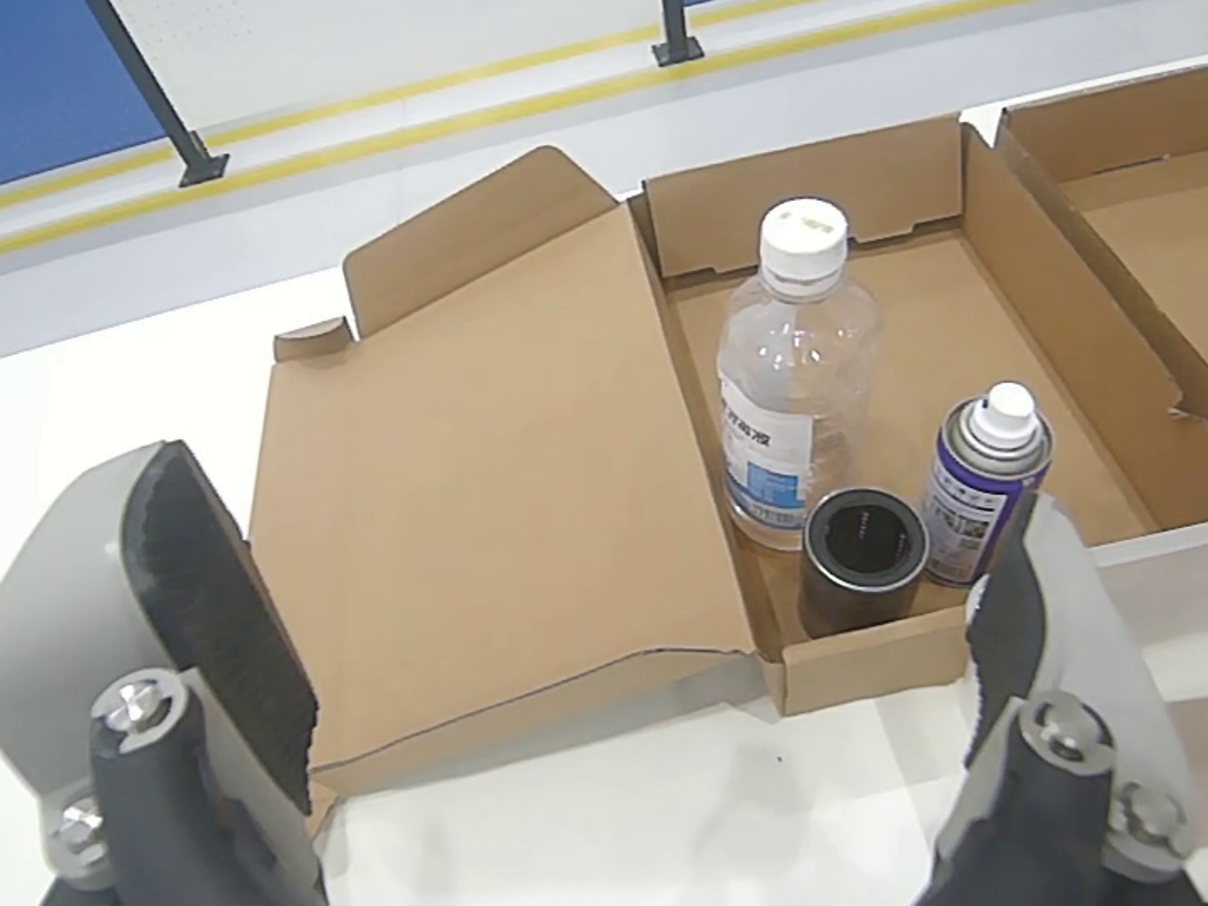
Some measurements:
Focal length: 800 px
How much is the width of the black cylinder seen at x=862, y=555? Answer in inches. My estimate is 1.9 inches.
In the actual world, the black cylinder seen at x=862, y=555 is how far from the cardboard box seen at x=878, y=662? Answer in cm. 4.5 centimeters or so.
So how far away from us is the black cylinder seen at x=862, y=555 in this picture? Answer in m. That's 0.344 meters.
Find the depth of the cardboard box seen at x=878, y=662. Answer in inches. Depth: 12.9 inches.
